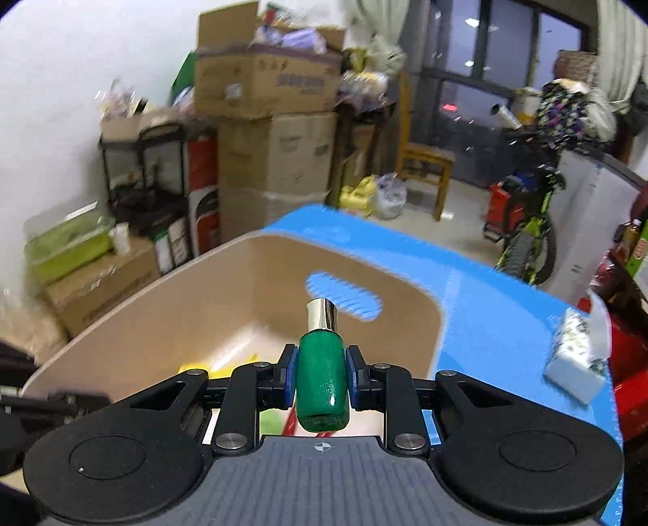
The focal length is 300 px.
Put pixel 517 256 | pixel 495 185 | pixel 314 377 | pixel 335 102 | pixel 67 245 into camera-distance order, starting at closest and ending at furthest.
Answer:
pixel 314 377, pixel 517 256, pixel 67 245, pixel 335 102, pixel 495 185

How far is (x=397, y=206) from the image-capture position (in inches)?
66.41

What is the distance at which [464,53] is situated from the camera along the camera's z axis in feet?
6.53

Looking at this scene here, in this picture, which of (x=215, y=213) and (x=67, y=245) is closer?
(x=67, y=245)

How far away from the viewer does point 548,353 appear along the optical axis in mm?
353

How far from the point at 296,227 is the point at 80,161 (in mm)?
917

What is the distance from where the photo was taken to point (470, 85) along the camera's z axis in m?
2.15

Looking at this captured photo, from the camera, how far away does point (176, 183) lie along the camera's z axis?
3.110 ft

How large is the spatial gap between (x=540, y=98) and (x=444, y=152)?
101.3 cm

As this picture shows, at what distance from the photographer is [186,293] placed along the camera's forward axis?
0.24m

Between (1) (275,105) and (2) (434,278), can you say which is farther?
(1) (275,105)

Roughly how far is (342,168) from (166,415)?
4.879 feet

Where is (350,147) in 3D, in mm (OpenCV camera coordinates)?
(126, -644, 1316)

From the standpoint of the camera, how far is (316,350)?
119mm

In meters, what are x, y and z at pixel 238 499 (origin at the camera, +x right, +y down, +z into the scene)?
(-0.015, 0.037, 0.040)

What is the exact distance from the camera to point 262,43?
59.6 centimetres

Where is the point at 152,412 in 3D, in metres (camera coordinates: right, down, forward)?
(-0.042, 0.031, 0.061)

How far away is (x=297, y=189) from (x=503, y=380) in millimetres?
918

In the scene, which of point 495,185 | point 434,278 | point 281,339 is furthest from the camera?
point 495,185

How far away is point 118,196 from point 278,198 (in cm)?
61.3

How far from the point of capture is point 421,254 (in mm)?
535

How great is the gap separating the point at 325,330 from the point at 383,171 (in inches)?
76.61

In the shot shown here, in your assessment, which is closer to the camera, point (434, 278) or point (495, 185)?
point (434, 278)
